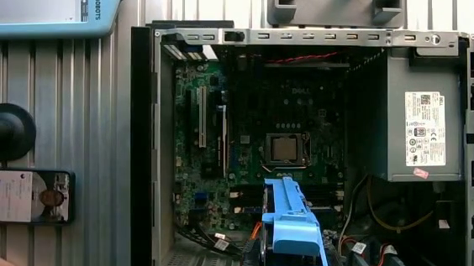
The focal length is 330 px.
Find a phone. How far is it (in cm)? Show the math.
Location: (36, 196)
Opposite edges: (35, 224), (37, 170)
Span in the image = √((37 - 35)² + (224 - 170)²) = 54 px
Real span ≈ 7.8 cm
Depth = focal length · real span / span in the image = 330 · 7.8 / 54 = 47.7 cm
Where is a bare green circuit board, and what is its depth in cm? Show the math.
Location: (250, 127)
Opposite edges: (175, 145), (343, 148)
Span in the image = √((343 - 175)² + (148 - 145)²) = 168 px
Real span ≈ 24.3 cm
Depth = focal length · real span / span in the image = 330 · 24.3 / 168 = 47.7 cm
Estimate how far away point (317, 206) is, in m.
0.47
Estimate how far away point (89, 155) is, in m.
0.48
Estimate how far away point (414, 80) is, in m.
0.35
